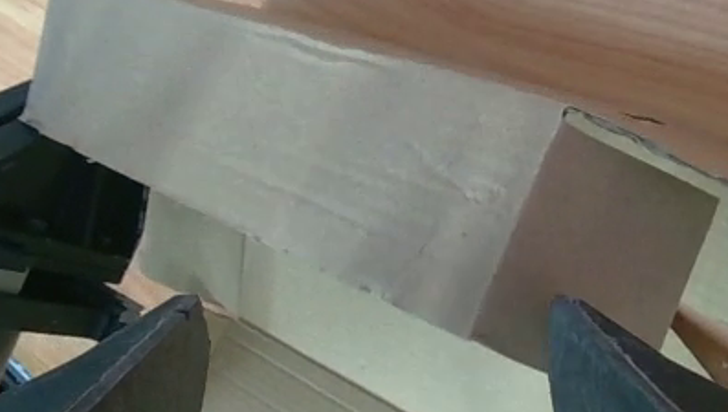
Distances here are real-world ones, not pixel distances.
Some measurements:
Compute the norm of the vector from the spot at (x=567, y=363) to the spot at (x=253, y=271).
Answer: The segment joining the spot at (x=567, y=363) and the spot at (x=253, y=271) has a length of 243 mm.
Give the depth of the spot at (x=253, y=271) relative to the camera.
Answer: The depth at the spot at (x=253, y=271) is 355 mm.
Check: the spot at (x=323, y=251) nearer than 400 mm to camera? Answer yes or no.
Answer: Yes.
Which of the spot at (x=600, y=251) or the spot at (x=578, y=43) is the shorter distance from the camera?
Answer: Out of the spot at (x=600, y=251) and the spot at (x=578, y=43), closest to the camera is the spot at (x=600, y=251).
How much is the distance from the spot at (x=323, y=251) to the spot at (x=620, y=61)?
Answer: The spot at (x=323, y=251) and the spot at (x=620, y=61) sit about 116 mm from each other.
